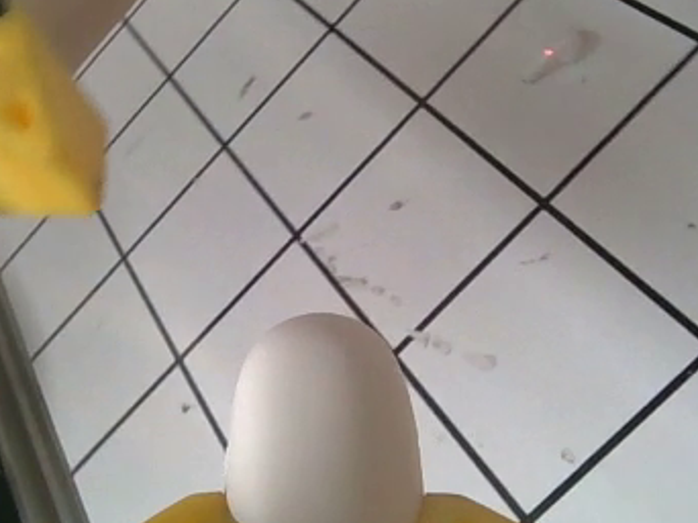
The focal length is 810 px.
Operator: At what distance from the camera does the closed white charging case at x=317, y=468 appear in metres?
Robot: 0.081 metres
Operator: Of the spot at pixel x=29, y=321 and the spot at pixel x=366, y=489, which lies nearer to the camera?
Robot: the spot at pixel x=366, y=489
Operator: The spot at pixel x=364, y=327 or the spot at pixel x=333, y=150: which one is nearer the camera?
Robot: the spot at pixel x=364, y=327
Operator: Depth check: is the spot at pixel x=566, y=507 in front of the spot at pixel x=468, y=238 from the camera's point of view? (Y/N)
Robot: Y
